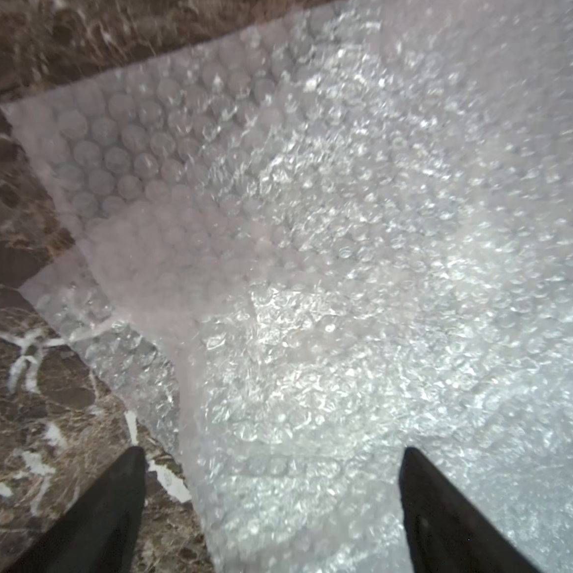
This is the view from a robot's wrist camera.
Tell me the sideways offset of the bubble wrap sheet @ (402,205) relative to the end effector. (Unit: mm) Around 67 mm right.
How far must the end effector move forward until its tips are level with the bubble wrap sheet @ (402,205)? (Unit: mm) 104 mm more.
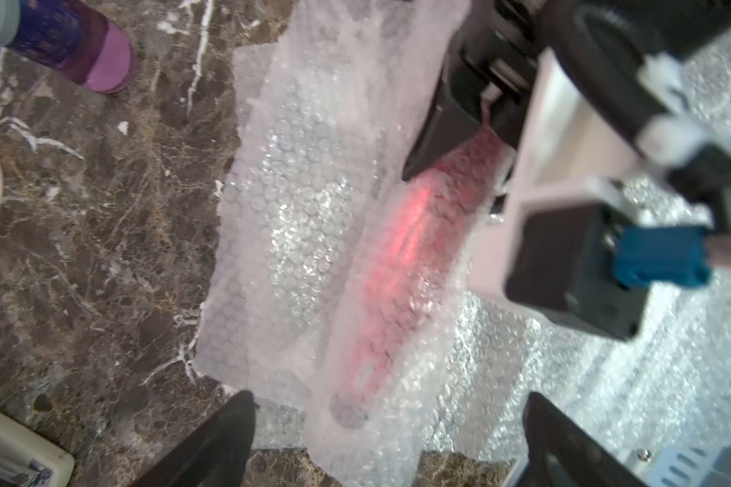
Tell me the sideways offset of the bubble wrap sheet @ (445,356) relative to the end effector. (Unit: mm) Around 39 mm right.
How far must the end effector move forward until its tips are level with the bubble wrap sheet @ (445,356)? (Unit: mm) 76 mm more.
